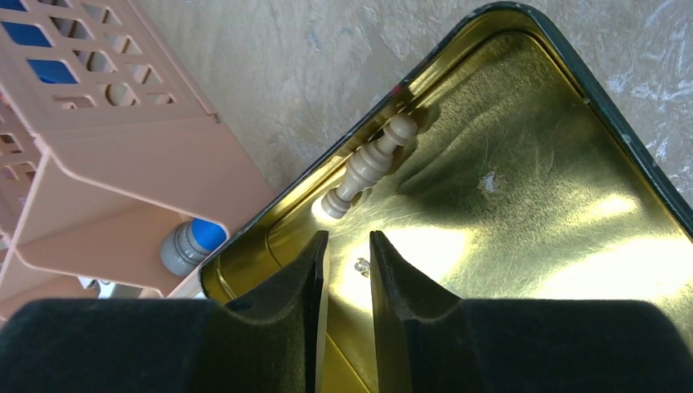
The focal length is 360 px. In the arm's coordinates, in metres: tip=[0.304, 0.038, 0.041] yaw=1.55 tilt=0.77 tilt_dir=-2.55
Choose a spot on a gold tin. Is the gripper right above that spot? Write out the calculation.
Gold tin: pixel (525, 204)
Where the gripper would land: (378, 218)
Gap right in the image ≈ 0.064 m
Gap up in the image ≈ 0.016 m
Image right, in the arm's axes = (cos(yaw), sin(yaw)) = (cos(1.55), sin(1.55)) = (0.021, 1.000)
Image up, in the arm's axes = (-sin(yaw), cos(yaw)) = (-1.000, 0.021)
Move = gap right × image right + gap up × image up = 0.064 × (0.021, 1.000) + 0.016 × (-1.000, 0.021) = (-0.015, 0.064) m
New position = tip + move = (0.304, 0.038) + (-0.015, 0.064) = (0.289, 0.102) m
Distance to move = √((-0.015)² + 0.064²) = 0.066 m
Lined up (within 0.02 m)? 0.066 ≥ 0.02, so no
